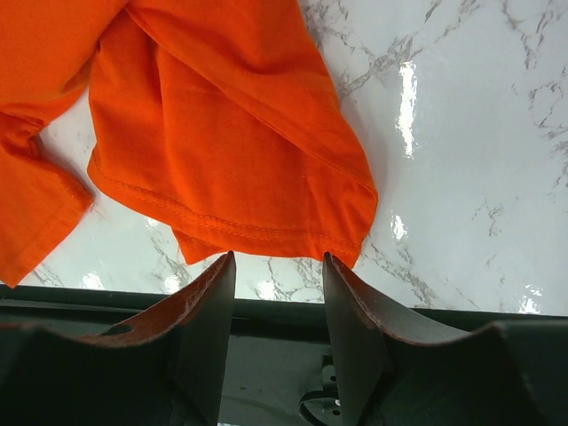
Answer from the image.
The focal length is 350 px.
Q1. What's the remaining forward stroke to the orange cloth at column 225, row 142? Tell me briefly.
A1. I'd say 7.3 cm.

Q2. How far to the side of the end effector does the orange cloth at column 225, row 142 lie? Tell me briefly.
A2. 2.9 cm left, roughly.

